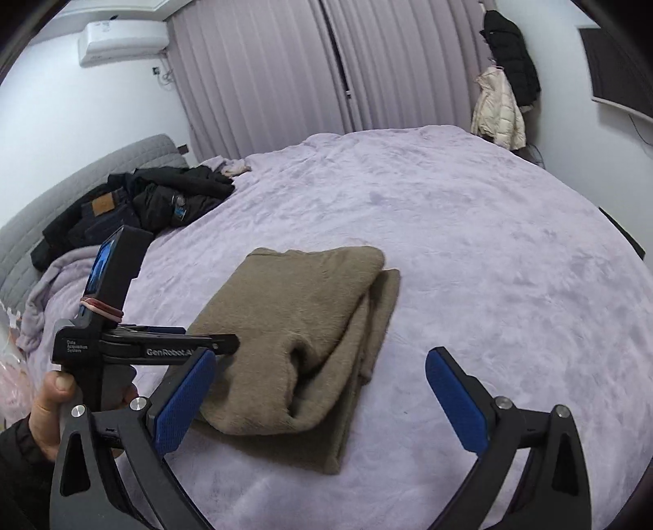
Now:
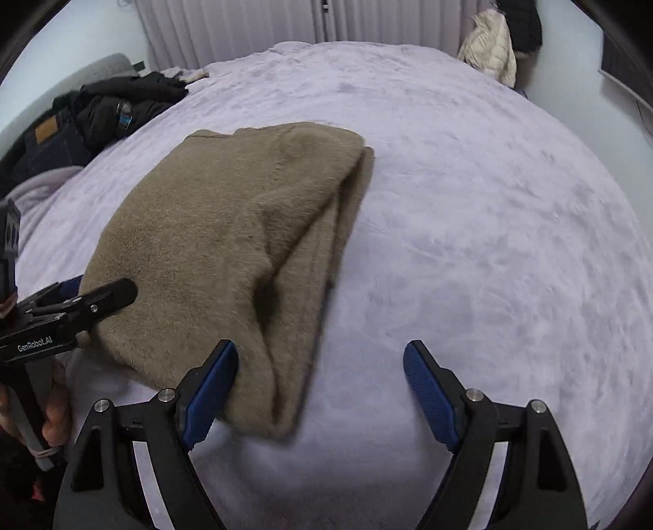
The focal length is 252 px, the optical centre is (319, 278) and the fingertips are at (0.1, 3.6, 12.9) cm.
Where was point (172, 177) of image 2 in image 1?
[244, 292]
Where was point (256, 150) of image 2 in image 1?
[307, 274]
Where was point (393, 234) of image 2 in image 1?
[412, 344]
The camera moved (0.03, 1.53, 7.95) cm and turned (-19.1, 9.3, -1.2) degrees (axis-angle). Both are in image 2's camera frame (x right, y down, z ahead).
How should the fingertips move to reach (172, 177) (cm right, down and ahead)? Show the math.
Same point in image 1: (244, 292)
Lens distortion: too large to triangulate
Estimated depth ≈ 18.8 cm
Right of the camera ≈ -13.6 cm
Down from the camera ≈ -9.2 cm
From the fingertips = (right, down, depth) − fingertips = (-13.6, -9.2, 18.8) − (0.1, 3.6, 12.9) = (-13.7, -12.8, 5.9) cm
Between the fingers? no
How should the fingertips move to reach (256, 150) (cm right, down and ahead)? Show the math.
Same point in image 1: (307, 274)
Lens distortion: too large to triangulate
Estimated depth ≈ 19.5 cm
Right of the camera ≈ -5.6 cm
Down from the camera ≈ -11.3 cm
From the fingertips = (right, down, depth) − fingertips = (-5.6, -11.3, 19.5) − (0.1, 3.6, 12.9) = (-5.7, -14.9, 6.6) cm
Between the fingers? no
